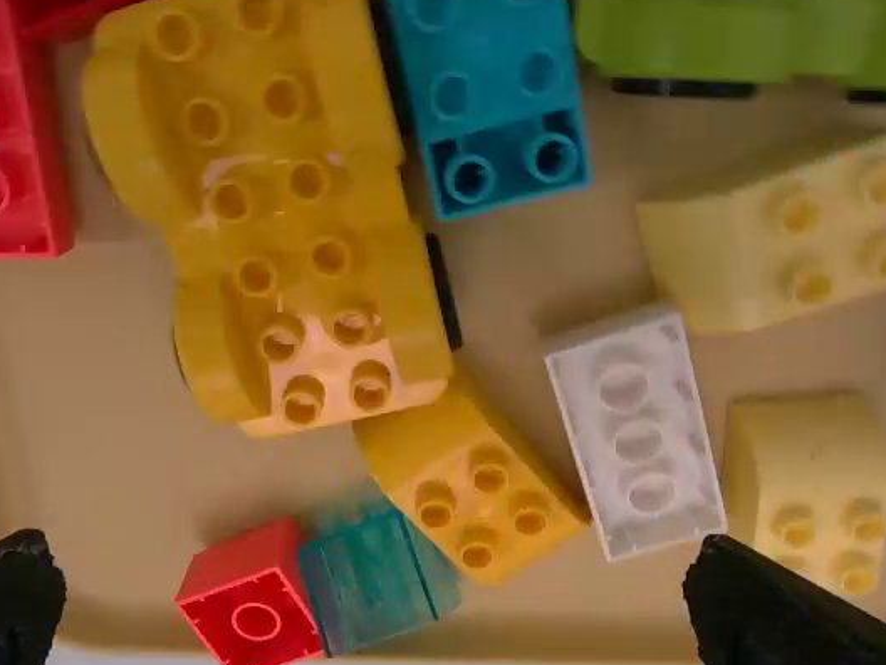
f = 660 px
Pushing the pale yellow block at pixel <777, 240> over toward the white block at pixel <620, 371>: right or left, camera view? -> Left.
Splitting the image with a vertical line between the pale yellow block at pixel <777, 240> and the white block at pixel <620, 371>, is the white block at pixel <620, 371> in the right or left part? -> Left.
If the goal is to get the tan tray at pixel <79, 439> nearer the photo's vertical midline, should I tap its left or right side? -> Left.
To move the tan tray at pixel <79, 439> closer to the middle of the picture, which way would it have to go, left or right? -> Right.
